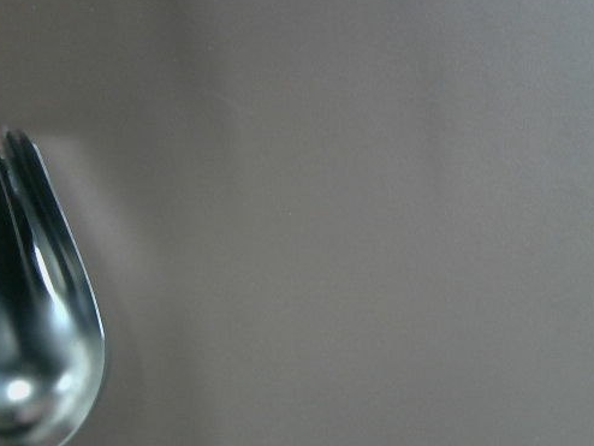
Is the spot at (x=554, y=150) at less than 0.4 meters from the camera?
yes
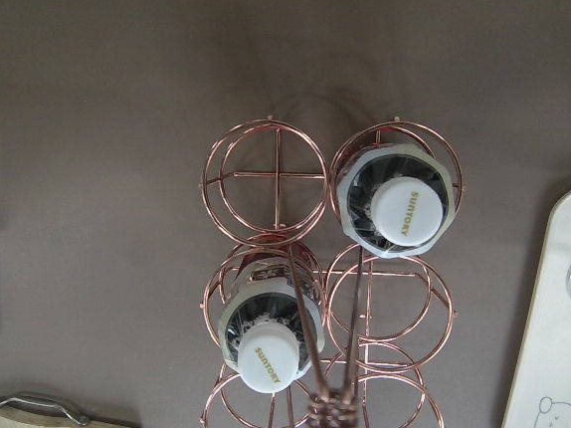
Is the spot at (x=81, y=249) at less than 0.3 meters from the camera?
no
